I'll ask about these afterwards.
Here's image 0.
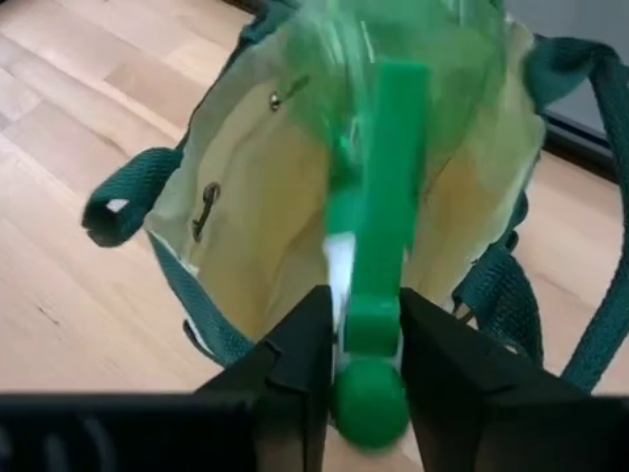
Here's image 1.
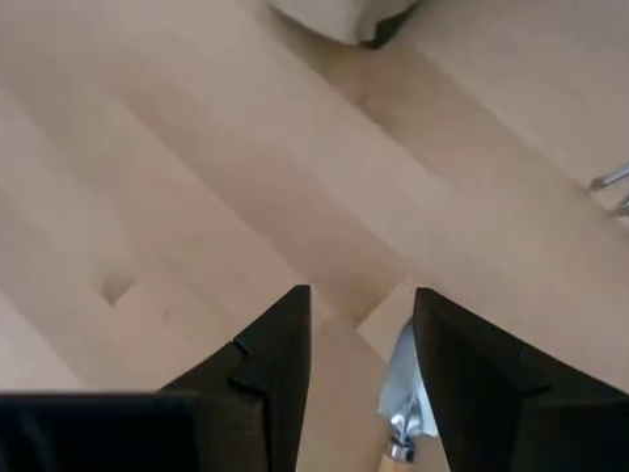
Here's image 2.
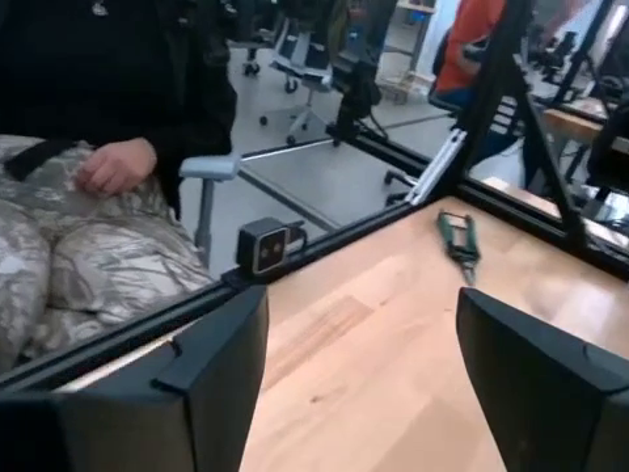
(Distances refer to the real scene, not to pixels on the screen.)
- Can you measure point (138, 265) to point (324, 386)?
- ~398 mm
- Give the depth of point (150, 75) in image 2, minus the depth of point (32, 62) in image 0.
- 335 mm
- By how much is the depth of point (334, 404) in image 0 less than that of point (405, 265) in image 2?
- 422 mm
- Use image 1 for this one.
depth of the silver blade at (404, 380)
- ~228 mm
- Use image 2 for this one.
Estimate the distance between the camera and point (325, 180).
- ~2601 mm
